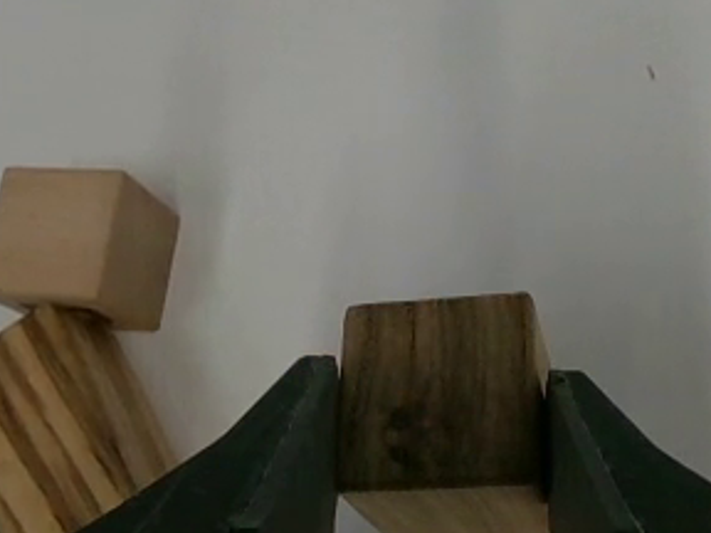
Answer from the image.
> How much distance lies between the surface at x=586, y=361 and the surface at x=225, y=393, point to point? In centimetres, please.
8.1 cm.
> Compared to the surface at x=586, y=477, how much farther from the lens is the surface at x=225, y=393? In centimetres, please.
12.4 cm.
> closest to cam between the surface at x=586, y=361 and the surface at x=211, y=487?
The surface at x=211, y=487.
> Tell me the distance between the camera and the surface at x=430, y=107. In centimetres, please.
23.5 cm.
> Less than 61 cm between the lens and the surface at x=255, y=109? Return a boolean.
True
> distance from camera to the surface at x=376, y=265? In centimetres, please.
22.5 cm.
